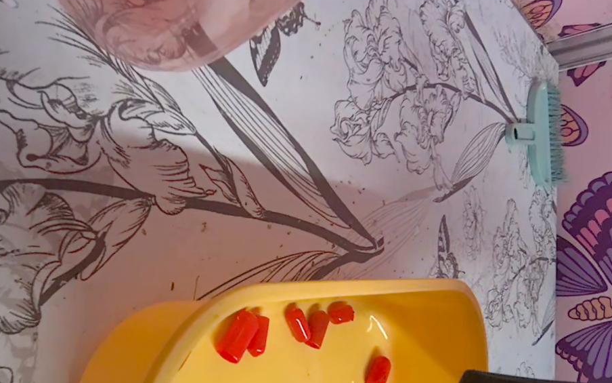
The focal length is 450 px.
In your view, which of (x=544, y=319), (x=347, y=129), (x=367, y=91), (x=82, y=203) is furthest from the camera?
(x=544, y=319)

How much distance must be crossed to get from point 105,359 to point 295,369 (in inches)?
4.62

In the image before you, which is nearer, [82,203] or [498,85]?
[82,203]

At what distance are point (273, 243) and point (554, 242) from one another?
0.558 m

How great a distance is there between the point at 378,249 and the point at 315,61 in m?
0.122

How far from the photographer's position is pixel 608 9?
670 millimetres

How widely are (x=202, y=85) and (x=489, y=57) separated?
0.379 metres

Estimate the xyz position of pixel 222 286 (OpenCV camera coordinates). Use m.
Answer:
(-0.041, 0.043, 0.210)

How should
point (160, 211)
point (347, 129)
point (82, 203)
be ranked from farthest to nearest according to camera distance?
point (347, 129) > point (160, 211) > point (82, 203)

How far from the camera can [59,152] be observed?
0.518 feet

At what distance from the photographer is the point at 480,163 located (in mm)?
474

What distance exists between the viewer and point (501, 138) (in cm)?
52.4

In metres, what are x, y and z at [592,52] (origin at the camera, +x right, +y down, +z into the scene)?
(0.393, -0.175, 0.726)

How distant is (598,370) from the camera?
659 millimetres

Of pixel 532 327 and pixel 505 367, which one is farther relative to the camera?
pixel 532 327

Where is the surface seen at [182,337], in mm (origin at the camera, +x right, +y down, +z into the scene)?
(-34, 37, 117)

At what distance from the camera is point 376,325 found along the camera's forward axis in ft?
0.962

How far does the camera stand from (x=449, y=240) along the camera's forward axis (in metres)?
0.409

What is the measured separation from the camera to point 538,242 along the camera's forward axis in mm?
612

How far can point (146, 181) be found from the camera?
0.606 feet

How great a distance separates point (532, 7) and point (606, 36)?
0.457 ft

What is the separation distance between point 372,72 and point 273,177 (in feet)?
0.406

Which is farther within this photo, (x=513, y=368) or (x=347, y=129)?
(x=513, y=368)
